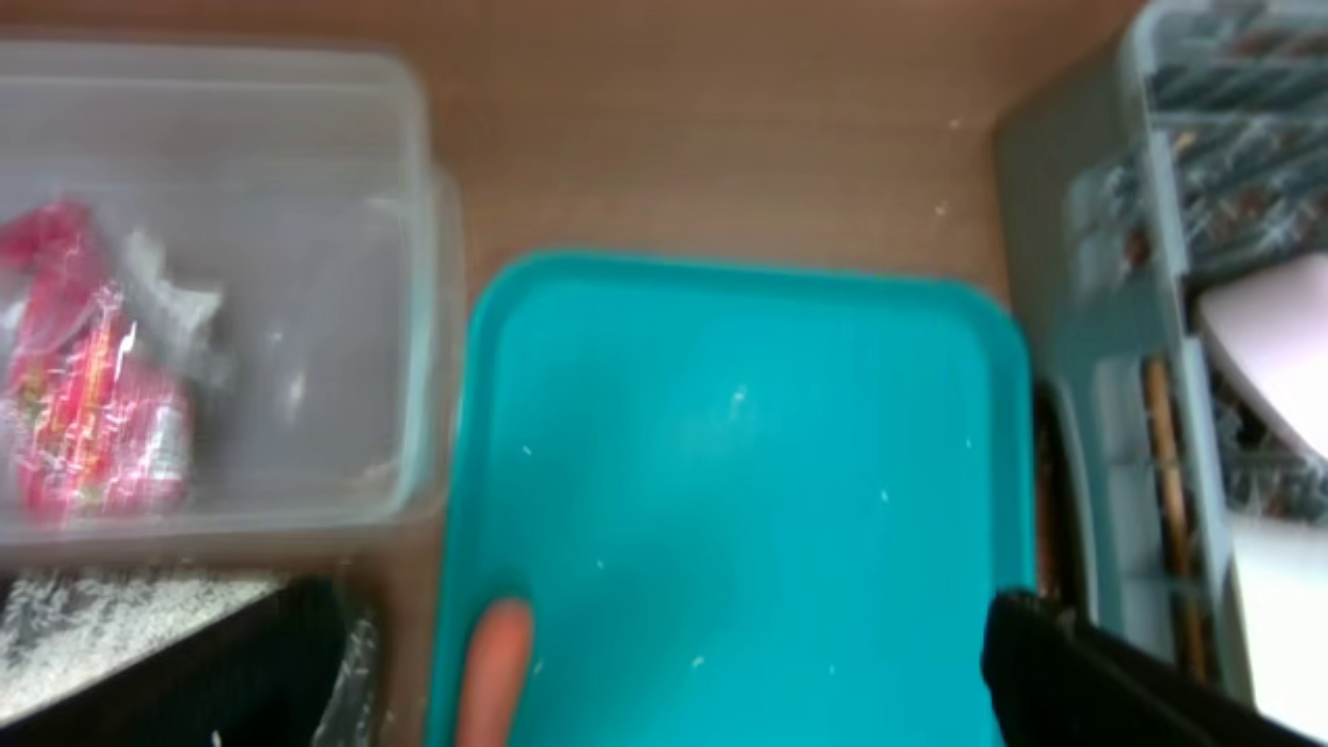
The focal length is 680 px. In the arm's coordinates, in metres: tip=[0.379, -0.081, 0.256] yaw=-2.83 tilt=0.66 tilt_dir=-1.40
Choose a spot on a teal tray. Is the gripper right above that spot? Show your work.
Teal tray: at (743, 467)
Spot straight below the gripper: (606, 536)
Error right in the image ≈ 0.072 m
Error up in the image ≈ 0.037 m
Image right, in the arm's axes = (cos(yaw), sin(yaw)) = (cos(-2.83), sin(-2.83)) = (-0.952, -0.307)
Image up, in the arm's axes = (-sin(yaw), cos(yaw)) = (0.307, -0.952)
Move = error right · image right + error up · image up = 0.072 · (-0.952, -0.307) + 0.037 · (0.307, -0.952) = (-0.057, -0.057) m
Goal = tip + move = (0.379, -0.081) + (-0.057, -0.057) = (0.322, -0.138) m
Length of the move = √((-0.057)² + (-0.057)²) = 0.081 m
Lined up (within 0.02 m)? 0.081 ≥ 0.02, so no
